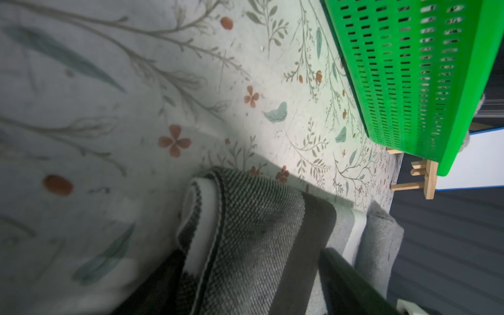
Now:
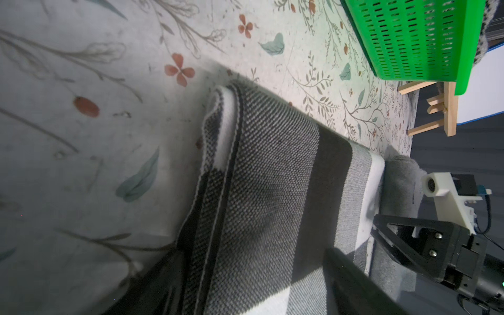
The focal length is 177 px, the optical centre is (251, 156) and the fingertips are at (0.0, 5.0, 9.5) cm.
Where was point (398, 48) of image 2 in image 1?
[391, 124]
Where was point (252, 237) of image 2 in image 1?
out of view
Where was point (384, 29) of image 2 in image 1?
[381, 106]
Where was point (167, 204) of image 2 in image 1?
[132, 282]
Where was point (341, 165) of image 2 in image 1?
[323, 233]
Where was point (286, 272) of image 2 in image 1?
out of view
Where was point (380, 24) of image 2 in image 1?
[378, 101]
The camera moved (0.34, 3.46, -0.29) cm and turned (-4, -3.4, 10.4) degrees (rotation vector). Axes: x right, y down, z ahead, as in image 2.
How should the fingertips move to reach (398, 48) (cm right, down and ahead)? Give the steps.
In image 1: (391, 124)
Lens distortion: small, but non-square pixels can throw off triangulation
Depth ≈ 20.9 cm
Right of the camera ≈ 17.3 cm
Down from the camera ≈ -12.0 cm
From the fingertips = (right, down, depth) − fingertips = (17.3, -12.0, 20.9) − (0.0, 5.0, 9.5) = (17.3, -17.0, 11.4) cm
If I closed now, would that point be between the fingertips? no
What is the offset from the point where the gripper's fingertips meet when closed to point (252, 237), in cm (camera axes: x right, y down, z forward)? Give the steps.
In image 1: out of view, so can't triangulate
Depth ≈ 9.8 cm
Right of the camera ≈ 0.0 cm
Down from the camera ≈ 4.2 cm
From the fingertips = (right, down, depth) − fingertips = (0.0, 4.2, 9.8) − (0.0, 5.0, 9.5) = (0.0, -0.8, 0.3) cm
If I closed now, would that point be between the fingertips? maybe
